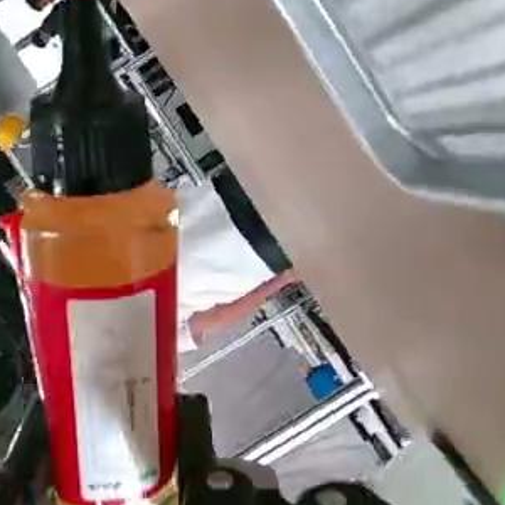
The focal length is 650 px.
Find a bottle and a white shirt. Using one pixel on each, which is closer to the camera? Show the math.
Bottle: at (96, 221), depth ≈ 11.2 cm
White shirt: at (219, 268), depth ≈ 198.9 cm
Depths: 11.2 < 198.9
Closer to the camera: bottle
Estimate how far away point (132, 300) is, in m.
0.116
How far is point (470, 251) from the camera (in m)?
0.257
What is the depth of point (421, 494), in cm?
64.1
